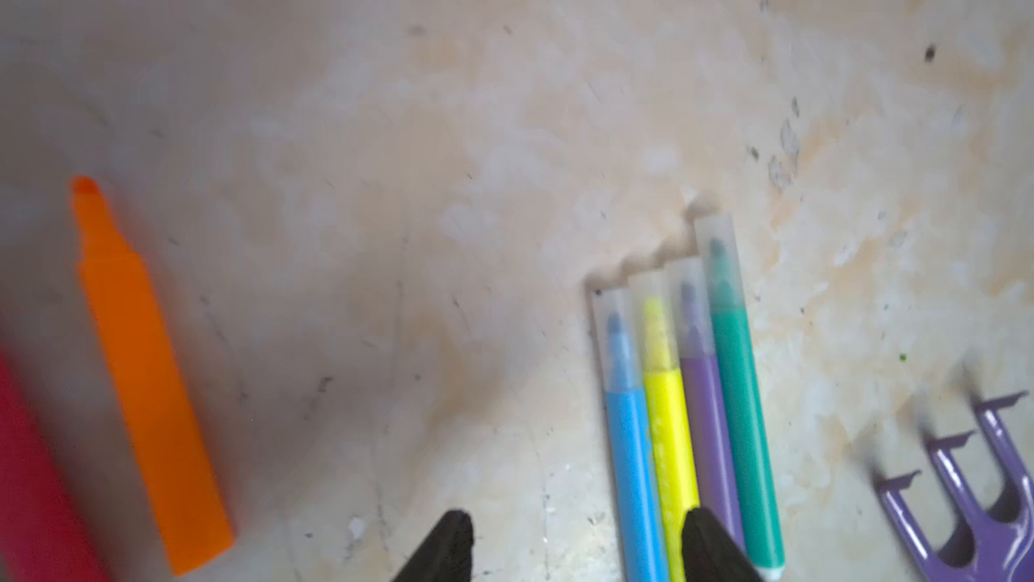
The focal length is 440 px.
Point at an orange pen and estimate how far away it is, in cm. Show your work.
Position in the image: (193, 523)
Edge pixels: (80, 177), (206, 562)
Apparent size = √((206 − 80)² + (562 − 177)²) = 405 px
Real size ≈ 12.0 cm
Distance from the camera = focal length × real size / apparent size = 440 × 12.0 / 405 = 13.0 cm
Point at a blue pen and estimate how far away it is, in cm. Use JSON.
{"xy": [614, 306], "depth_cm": 16.5}
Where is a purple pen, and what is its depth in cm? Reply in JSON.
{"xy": [701, 377], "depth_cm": 16.6}
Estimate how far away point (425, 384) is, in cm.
16.1
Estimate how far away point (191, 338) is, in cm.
14.8
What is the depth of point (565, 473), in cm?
16.8
